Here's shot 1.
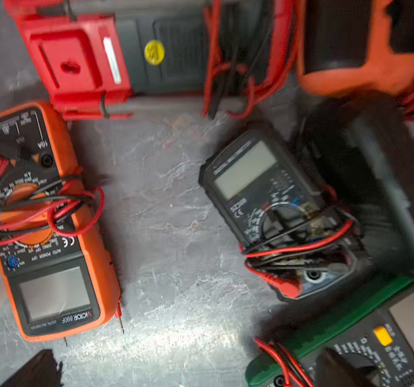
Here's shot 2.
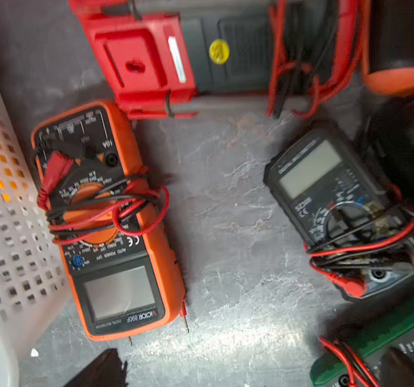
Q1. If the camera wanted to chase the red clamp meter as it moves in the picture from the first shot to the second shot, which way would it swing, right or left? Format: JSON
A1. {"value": "right"}

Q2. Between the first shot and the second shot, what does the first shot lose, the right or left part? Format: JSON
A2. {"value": "left"}

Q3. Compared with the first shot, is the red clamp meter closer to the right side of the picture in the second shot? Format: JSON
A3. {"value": "yes"}

